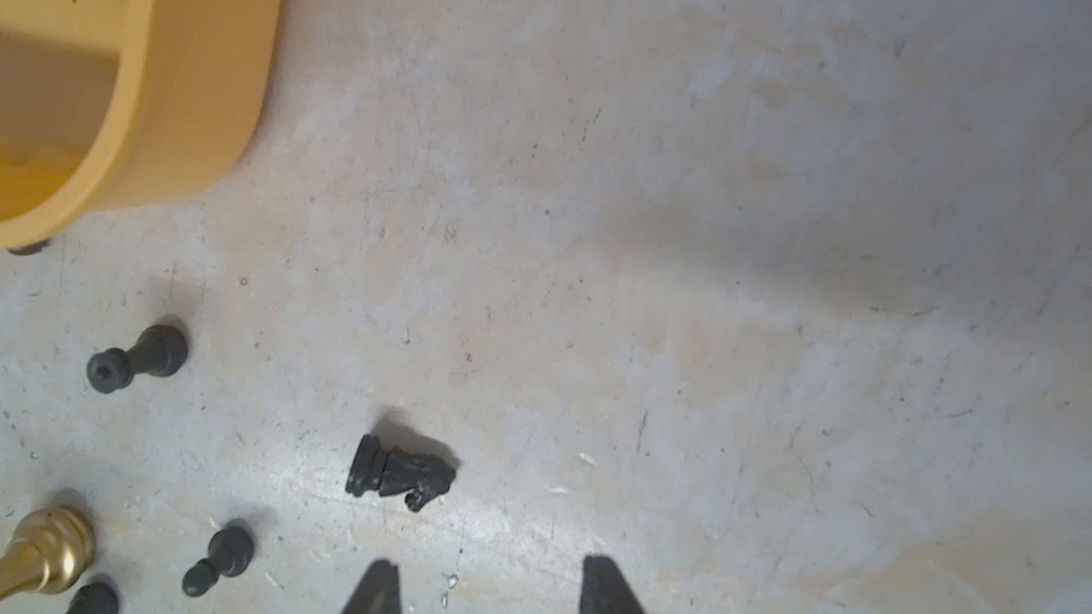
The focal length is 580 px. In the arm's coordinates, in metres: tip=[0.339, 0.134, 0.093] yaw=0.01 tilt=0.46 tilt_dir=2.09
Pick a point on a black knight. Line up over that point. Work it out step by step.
Black knight: at (401, 473)
Where the gripper would land: (561, 396)
Gap right in the image ≈ -0.047 m
Gap up in the image ≈ -0.023 m
Image right, in the arm's axes = (cos(yaw), sin(yaw)) = (cos(0.01), sin(0.01)) = (1.000, 0.010)
Image up, in the arm's axes = (-sin(yaw), cos(yaw)) = (-0.010, 1.000)
Move = gap right × image right + gap up × image up = -0.047 × (1.000, 0.010) + (-0.023) × (-0.010, 1.000) = (-0.047, -0.023) m
New position = tip + move = (0.339, 0.134) + (-0.047, -0.023) = (0.292, 0.111) m
Length of the move = √((-0.047)² + (-0.023)²) = 0.052 m
Lined up already (within 0.02 m)? 0.052 ≥ 0.02, so no
